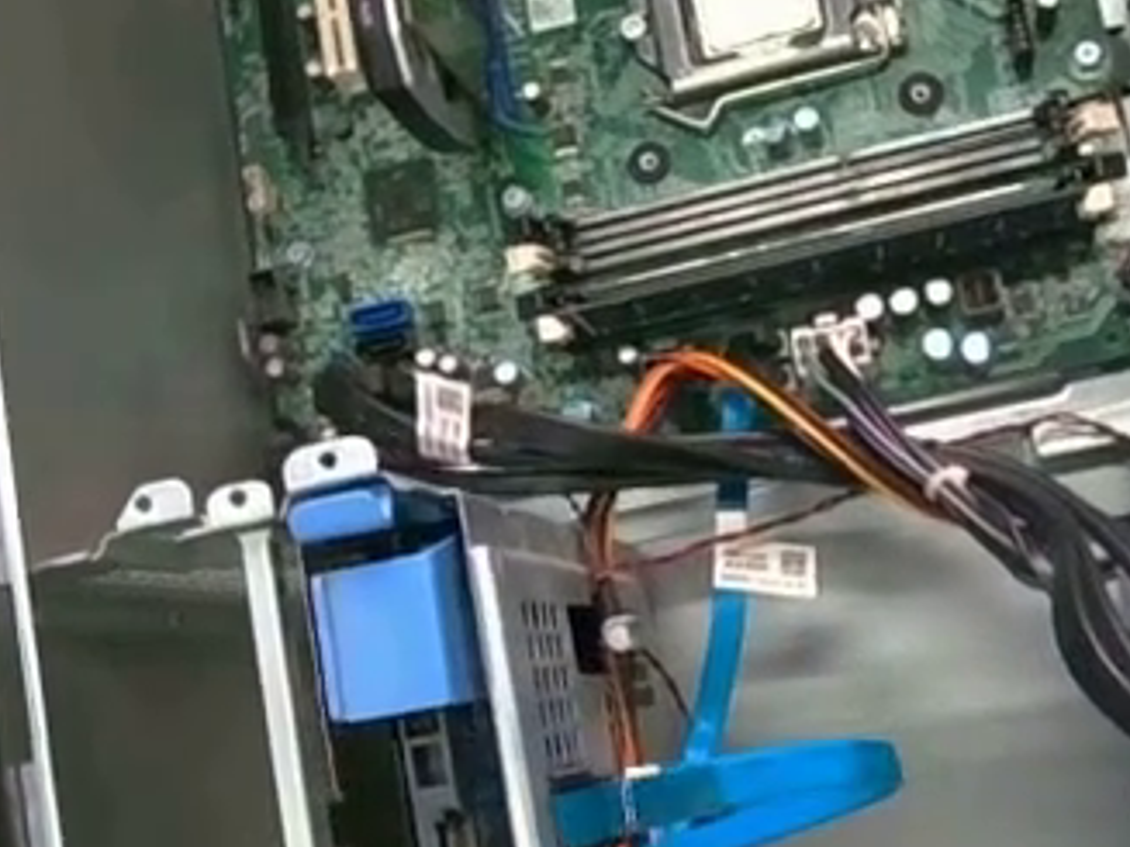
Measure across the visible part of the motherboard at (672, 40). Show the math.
True size ≈ 25.2 cm
Edges: (231, 59), (1098, 23)
Apparent size = √((1098 - 231)² + (59 - 23)²) = 868 px
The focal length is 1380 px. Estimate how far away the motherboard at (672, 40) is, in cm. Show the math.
Depth = focal length × true size / apparent size = 1380 × 25.2 / 868 = 40.1 cm
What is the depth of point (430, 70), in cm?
34.5
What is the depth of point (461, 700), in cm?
24.2
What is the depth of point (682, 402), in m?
0.35
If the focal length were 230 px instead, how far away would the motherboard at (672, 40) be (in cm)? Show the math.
Depth = focal length × true size / apparent size = 230 × 25.2 / 868 = 6.7 cm
